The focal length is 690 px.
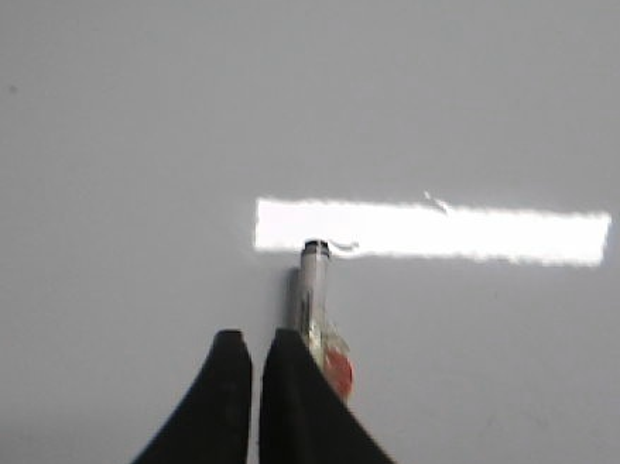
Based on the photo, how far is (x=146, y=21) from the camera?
0.42 metres

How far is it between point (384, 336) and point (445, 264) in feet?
0.18

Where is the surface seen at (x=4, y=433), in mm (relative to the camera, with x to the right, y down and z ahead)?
(-136, 90, 312)

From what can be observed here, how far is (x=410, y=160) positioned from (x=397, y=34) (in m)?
0.09

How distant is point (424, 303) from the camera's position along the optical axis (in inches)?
14.71

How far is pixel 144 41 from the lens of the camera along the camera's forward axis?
16.33 inches

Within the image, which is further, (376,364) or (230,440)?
(376,364)

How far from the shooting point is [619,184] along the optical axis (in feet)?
1.39

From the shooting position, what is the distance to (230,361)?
0.10 meters

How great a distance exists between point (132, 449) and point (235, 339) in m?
0.23

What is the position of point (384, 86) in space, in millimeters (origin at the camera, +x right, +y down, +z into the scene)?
(46, -90, 428)

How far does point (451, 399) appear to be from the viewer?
1.166 ft

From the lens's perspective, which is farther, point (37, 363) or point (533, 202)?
point (533, 202)

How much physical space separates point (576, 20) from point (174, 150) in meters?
0.28

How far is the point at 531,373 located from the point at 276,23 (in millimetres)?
253

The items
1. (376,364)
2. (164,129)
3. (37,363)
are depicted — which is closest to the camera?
(37,363)

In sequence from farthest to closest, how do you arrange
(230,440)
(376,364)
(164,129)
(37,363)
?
(164,129) > (376,364) > (37,363) > (230,440)

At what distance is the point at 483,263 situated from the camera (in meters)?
0.39

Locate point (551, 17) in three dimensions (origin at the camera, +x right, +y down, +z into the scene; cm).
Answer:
(16.0, -14.3, 47.1)

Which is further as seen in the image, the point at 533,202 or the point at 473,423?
the point at 533,202

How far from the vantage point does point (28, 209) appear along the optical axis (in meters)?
0.36

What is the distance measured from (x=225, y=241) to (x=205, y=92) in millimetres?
98

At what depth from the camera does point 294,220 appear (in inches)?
14.97
